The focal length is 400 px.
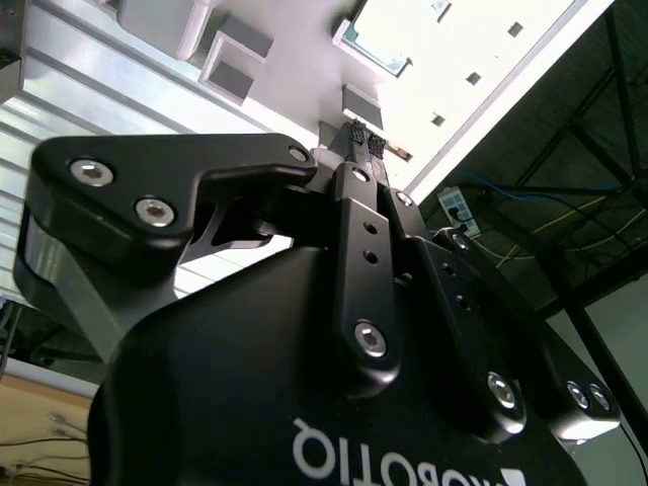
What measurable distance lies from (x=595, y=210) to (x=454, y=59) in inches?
52.09

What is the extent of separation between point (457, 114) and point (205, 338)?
31.0cm

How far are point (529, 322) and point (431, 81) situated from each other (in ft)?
0.809

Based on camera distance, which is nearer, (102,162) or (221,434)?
(221,434)

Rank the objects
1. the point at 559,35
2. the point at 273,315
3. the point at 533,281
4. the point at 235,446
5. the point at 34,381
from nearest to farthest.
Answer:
the point at 235,446 < the point at 273,315 < the point at 559,35 < the point at 34,381 < the point at 533,281

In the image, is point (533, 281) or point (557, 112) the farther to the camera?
point (533, 281)

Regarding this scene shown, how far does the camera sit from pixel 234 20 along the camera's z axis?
27.2 cm

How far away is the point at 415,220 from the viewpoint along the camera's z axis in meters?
0.133

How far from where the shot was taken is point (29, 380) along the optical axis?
0.889 metres

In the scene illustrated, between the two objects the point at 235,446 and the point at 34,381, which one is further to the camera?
the point at 34,381

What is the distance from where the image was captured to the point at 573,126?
3.686ft

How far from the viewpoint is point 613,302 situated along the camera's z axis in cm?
115.1

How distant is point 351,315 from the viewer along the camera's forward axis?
73 millimetres

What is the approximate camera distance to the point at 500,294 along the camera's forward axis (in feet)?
0.370

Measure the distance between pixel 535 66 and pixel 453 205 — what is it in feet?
3.368

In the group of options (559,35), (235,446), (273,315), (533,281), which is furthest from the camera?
(533,281)

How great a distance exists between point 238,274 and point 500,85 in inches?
11.83

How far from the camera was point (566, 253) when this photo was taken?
1470mm

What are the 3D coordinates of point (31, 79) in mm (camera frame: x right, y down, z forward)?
(-218, -122, 299)

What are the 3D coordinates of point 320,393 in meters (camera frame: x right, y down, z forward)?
(0.000, 0.025, 0.067)

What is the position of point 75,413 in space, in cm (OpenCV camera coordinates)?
(-57.5, 40.2, 92.6)

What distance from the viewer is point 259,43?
26.7 centimetres
